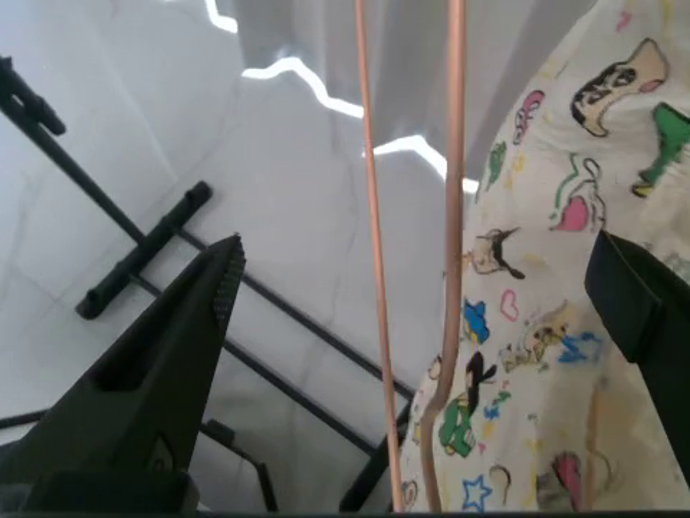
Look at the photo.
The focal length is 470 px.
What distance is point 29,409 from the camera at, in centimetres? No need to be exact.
~101 cm
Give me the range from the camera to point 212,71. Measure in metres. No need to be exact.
~1.29 m
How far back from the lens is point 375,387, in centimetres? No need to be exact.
~104 cm
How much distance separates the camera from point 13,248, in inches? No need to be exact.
~44 in
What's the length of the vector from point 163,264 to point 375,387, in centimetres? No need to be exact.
~57 cm
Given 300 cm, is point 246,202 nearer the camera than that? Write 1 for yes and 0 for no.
1
